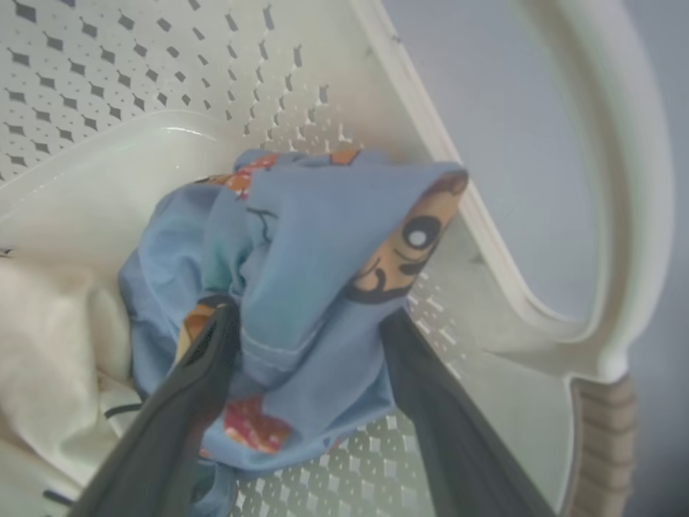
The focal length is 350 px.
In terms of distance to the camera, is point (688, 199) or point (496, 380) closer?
point (496, 380)

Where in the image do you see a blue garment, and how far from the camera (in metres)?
(305, 238), 0.057 metres

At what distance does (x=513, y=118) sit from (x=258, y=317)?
202 millimetres

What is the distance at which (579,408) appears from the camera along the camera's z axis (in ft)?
0.240

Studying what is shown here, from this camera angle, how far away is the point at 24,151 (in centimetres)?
12.1

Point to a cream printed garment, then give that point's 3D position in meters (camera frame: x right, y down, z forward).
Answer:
[4,337], at (-0.124, 0.029, 0.118)

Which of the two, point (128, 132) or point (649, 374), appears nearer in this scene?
point (128, 132)

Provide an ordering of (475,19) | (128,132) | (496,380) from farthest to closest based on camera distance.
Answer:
(475,19) > (128,132) > (496,380)

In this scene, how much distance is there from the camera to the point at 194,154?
0.142 metres

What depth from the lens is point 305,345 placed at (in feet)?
0.224

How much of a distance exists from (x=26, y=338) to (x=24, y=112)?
0.080 m

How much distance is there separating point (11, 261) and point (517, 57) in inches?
10.68

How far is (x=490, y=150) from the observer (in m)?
0.204

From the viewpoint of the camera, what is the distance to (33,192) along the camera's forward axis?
13.3cm

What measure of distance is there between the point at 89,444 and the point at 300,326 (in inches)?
4.23

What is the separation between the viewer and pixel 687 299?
0.852 feet

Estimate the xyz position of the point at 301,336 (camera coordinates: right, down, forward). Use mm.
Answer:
(-8, 14, 65)

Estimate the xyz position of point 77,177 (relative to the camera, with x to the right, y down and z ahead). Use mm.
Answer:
(-111, -34, 138)

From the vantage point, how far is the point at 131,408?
0.420 feet
